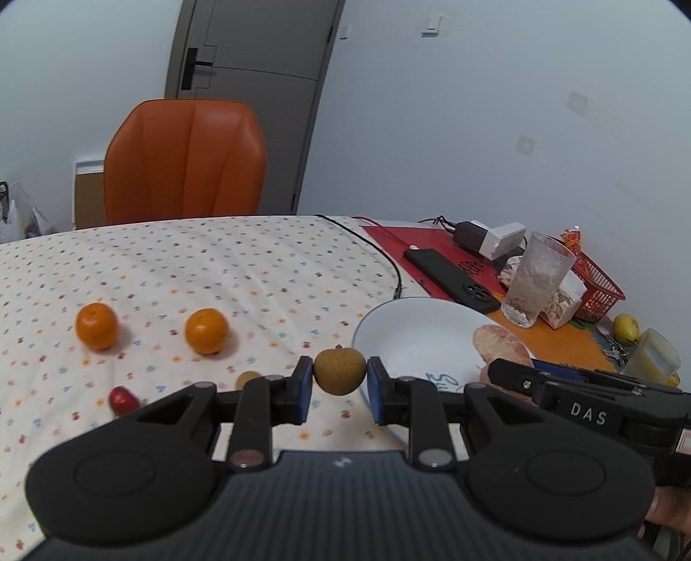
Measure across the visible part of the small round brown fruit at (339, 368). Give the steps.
True size: about 2.3 cm
Endpoints: (332, 348), (348, 394)
Size in the image = sqrt((348 - 332)^2 + (394 - 348)^2) = 49 px
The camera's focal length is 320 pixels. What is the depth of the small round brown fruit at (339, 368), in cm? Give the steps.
Distance = focal length * true size / size in the image = 320 * 2.3 / 49 = 15.0 cm
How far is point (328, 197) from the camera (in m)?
1.700
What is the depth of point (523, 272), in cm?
39.4
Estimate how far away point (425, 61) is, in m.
0.953
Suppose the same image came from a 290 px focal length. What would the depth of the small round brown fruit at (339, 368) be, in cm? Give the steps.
Distance = focal length * true size / size in the image = 290 * 2.3 / 49 = 13.6 cm
